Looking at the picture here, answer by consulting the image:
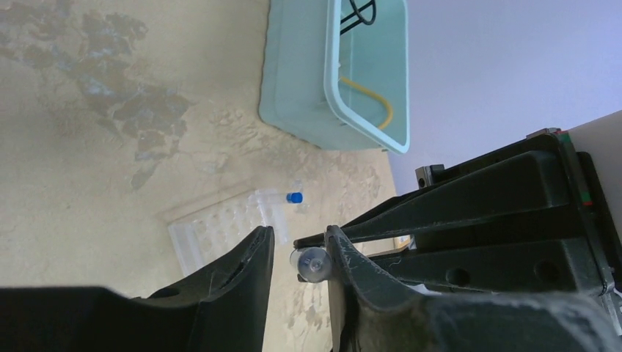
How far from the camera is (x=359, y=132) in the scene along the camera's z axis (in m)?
0.401

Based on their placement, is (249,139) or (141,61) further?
(249,139)

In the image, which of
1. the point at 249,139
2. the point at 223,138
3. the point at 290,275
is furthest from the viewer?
the point at 290,275

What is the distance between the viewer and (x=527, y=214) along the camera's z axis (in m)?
0.124

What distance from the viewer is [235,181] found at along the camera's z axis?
1.311 feet

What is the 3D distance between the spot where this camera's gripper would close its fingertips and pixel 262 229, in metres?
0.021

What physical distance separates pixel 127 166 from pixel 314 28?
257mm

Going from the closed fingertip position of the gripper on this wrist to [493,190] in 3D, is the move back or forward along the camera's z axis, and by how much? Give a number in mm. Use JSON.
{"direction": "back", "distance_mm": 22}

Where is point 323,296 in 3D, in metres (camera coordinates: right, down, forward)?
(0.013, 0.196, 0.524)

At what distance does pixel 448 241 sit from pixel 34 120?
311 mm

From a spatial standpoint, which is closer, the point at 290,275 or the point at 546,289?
the point at 546,289

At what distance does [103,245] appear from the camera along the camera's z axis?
0.910 feet

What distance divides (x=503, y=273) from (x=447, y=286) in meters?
0.024

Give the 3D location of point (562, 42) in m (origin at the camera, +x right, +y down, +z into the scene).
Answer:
(0.423, -0.233, 0.533)

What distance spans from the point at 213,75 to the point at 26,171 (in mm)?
213

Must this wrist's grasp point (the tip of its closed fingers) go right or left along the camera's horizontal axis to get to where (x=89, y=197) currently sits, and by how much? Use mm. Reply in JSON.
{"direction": "left", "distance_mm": 190}

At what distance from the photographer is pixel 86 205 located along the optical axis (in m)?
0.270

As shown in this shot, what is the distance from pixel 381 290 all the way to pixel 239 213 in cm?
34.5

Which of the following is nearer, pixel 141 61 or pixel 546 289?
pixel 546 289

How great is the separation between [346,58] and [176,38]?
0.323 meters

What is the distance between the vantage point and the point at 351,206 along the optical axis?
61.8 centimetres

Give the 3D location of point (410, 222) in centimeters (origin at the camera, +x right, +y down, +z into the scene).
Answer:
(4.4, 2.0, 14.8)

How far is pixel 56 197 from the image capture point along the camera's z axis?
0.253 metres

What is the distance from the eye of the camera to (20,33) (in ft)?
0.806

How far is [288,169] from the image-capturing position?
482 mm

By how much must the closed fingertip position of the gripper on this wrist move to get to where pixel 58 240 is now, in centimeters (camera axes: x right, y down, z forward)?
(-20.1, 2.5, 10.4)

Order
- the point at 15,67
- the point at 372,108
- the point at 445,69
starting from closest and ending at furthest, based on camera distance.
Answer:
the point at 15,67 < the point at 372,108 < the point at 445,69
